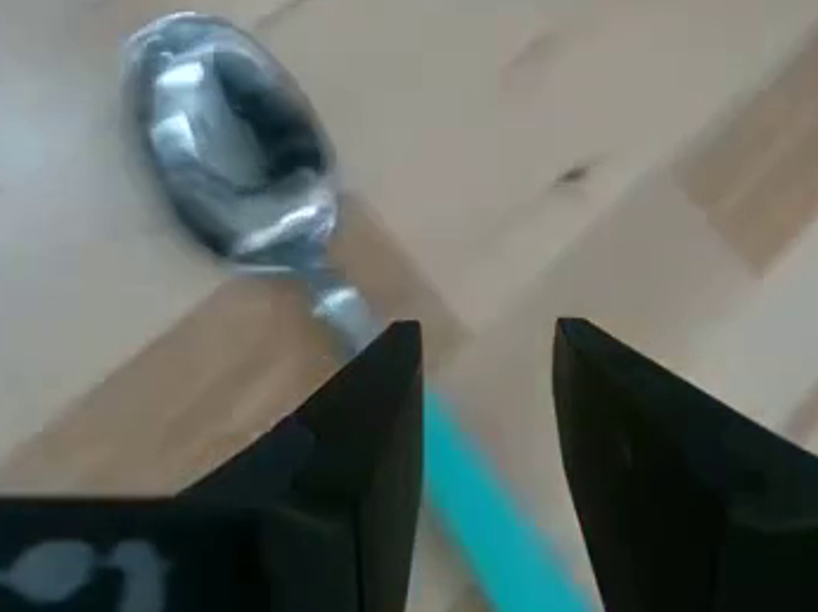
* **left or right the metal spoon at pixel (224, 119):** Left.
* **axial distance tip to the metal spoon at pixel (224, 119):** 7 cm.
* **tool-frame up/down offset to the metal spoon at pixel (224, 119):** Up 2 cm.
